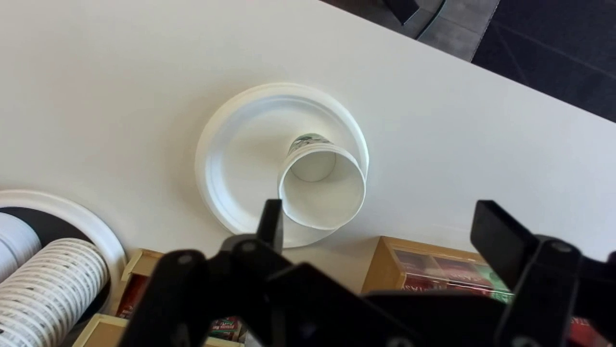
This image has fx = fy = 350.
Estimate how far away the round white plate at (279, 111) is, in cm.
46.5
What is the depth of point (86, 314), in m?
0.459
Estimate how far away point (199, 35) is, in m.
0.417
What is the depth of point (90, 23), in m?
0.402
